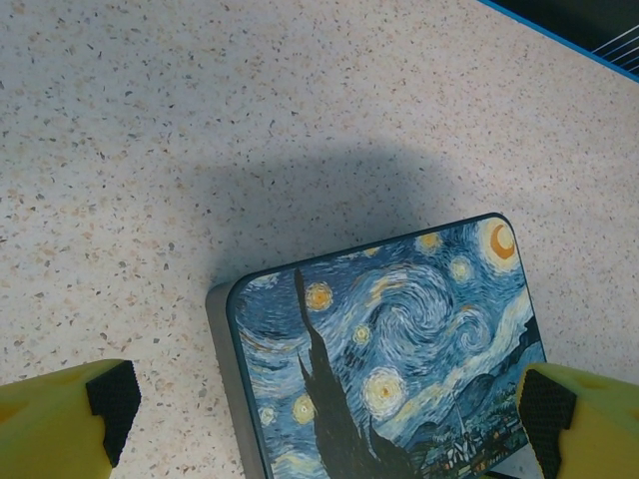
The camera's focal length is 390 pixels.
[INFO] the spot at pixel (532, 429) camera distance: 8.7 centimeters
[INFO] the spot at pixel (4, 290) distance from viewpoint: 18.5 centimeters
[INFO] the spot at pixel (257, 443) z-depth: 15.3 centimeters
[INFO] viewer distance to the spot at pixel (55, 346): 19.0 centimeters
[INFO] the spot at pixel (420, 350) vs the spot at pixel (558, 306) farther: the spot at pixel (558, 306)
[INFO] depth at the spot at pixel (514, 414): 21.1 centimeters
